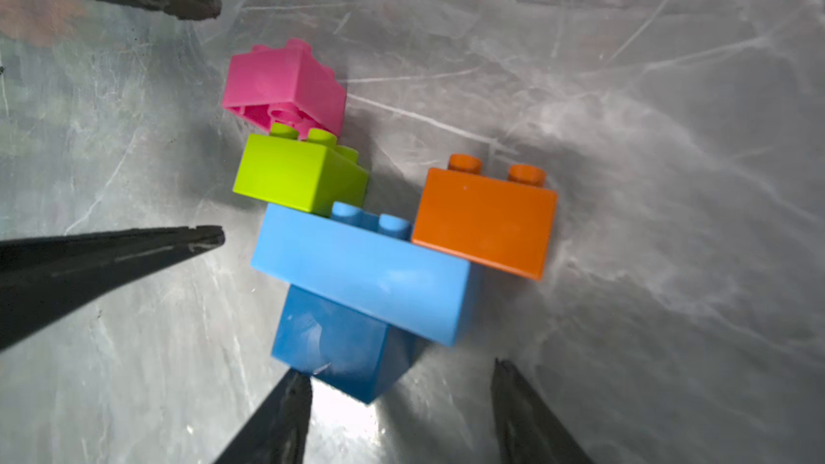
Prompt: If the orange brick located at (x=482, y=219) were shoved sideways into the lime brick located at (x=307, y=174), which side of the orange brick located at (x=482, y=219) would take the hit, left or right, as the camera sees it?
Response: Left.

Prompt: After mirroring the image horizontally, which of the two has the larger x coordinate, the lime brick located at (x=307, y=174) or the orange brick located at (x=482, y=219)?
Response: The lime brick.

